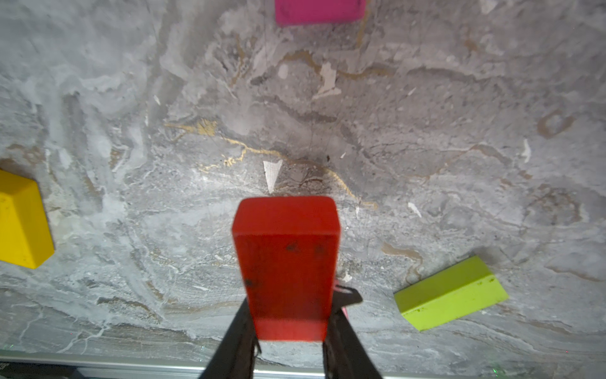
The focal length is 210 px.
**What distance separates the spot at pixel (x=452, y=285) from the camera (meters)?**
0.135 meters or so.

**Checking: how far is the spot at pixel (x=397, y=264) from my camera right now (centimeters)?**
Maybe 14.3 centimeters.

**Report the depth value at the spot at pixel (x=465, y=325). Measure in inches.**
I'd say 6.9 inches.

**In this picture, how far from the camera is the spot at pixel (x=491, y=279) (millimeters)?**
Roughly 126 millimeters from the viewpoint.

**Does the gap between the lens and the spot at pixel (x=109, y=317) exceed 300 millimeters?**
No

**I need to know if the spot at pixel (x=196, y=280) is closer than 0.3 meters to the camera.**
Yes

